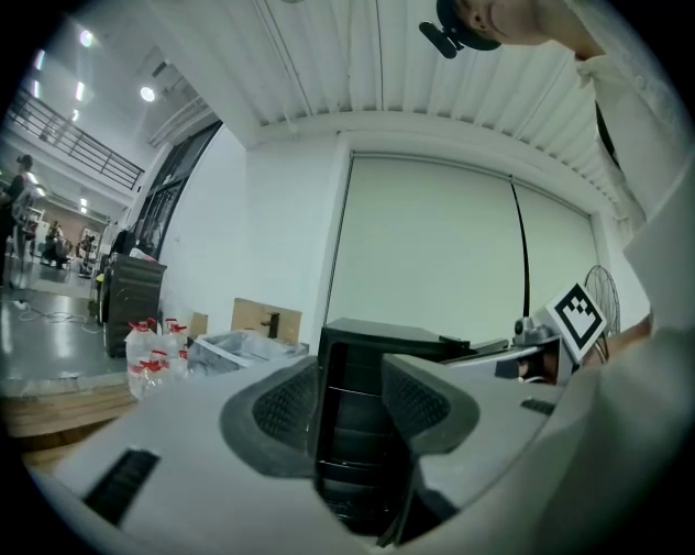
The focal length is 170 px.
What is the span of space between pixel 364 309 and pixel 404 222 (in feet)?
2.535

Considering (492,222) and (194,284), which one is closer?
(492,222)

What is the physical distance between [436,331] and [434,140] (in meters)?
1.683

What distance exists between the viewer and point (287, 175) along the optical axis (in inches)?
51.88

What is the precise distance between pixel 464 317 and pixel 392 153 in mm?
1633

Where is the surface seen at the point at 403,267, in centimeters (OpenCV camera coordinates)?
(42.6, -7.6, 122.9)

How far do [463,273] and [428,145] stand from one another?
1224 mm

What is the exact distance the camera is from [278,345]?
925 millimetres

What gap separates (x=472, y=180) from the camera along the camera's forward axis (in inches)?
48.52

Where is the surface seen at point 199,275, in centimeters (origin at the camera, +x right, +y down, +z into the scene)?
(-144.2, -1.5, 130.0)

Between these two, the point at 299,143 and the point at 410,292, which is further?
the point at 299,143

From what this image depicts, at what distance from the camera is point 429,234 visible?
123.1cm

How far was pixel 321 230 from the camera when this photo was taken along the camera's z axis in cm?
115.7

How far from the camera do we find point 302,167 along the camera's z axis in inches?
51.44

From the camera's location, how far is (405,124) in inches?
44.73

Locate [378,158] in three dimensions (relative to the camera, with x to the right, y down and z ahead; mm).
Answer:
(311, -1184, 1418)

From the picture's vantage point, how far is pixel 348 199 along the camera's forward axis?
1.394 metres

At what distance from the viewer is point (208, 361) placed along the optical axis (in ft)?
1.916

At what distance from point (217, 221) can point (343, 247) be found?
4.345ft

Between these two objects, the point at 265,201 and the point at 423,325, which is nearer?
the point at 423,325

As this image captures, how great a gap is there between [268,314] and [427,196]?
5.173 ft
